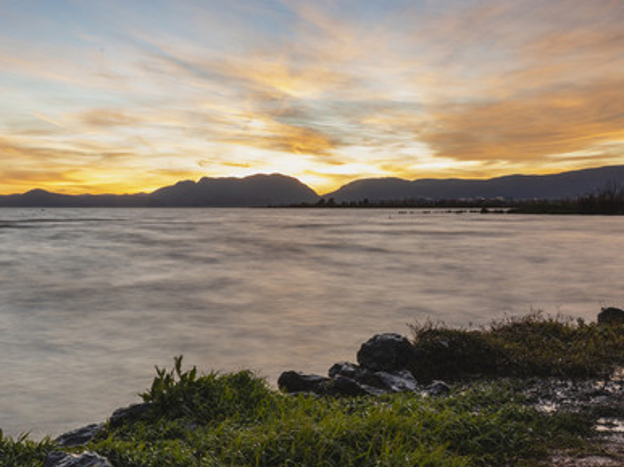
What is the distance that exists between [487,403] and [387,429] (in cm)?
206

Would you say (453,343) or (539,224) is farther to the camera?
(539,224)

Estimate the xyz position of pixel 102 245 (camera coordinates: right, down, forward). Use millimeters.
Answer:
(-15336, 907, 38040)

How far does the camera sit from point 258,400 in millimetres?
6053

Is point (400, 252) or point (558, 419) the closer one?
point (558, 419)

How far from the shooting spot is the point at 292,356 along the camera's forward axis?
10671mm

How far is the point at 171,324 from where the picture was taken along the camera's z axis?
13441 mm

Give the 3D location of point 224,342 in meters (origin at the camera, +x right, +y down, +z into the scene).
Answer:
(-1.97, 2.45, 11.84)

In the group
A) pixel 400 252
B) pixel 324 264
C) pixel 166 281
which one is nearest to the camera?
pixel 166 281

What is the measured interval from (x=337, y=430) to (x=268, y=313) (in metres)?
10.6

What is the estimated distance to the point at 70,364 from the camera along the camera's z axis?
9.88 m

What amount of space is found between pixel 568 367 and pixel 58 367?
8587mm

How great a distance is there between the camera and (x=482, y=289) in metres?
18.9

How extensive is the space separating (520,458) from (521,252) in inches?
1128

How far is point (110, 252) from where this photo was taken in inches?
1300

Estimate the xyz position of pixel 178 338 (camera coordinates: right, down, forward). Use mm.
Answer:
(-3075, 2423, 12019)

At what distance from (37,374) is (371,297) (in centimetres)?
1068

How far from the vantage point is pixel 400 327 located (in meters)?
13.3

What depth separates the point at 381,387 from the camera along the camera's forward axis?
7090 mm

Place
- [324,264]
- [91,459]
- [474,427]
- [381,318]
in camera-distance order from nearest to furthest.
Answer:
1. [91,459]
2. [474,427]
3. [381,318]
4. [324,264]

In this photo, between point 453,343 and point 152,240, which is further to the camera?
point 152,240

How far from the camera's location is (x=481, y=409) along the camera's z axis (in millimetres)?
5939

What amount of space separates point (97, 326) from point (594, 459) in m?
11.3
